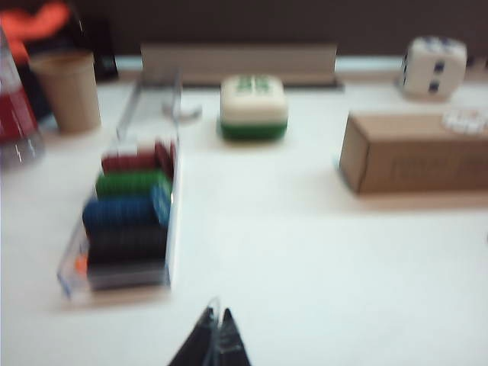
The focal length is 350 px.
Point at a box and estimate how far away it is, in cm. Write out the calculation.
Pixel: (393, 152)
Opposite edges: (414, 114), (414, 191)
Apparent span = 191 - 114 = 77 px
Actual span ≈ 7.8 cm
Depth = focal length × actual span / apparent span = 350 × 7.8 / 77 = 35.5 cm
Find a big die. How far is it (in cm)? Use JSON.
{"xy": [435, 60], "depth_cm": 54.1}
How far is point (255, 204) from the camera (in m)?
0.341
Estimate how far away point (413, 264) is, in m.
0.279
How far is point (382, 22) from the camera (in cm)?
66.1
